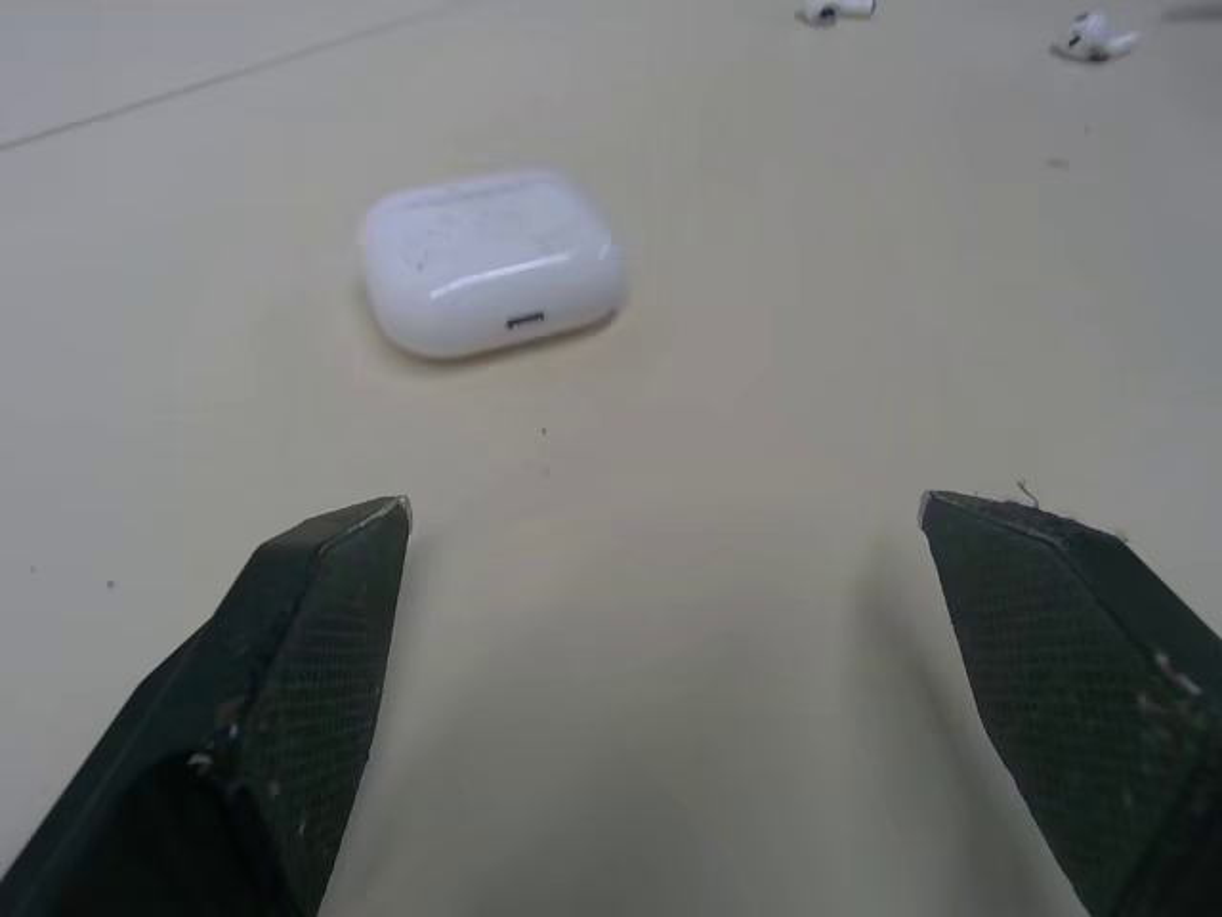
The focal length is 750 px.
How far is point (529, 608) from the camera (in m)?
0.112
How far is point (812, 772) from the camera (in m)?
0.098
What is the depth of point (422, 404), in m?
0.141
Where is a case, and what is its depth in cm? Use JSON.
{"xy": [495, 262], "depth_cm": 14.1}
